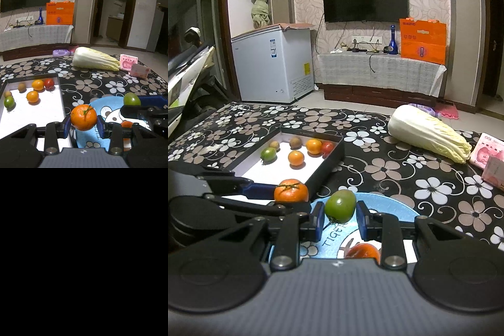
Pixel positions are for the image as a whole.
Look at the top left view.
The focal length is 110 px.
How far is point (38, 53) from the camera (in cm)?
158.4
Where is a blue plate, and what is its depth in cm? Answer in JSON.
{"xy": [84, 140], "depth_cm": 19.8}
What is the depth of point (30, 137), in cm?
7.2
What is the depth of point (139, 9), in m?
1.855
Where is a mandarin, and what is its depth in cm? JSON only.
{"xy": [84, 119], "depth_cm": 14.1}
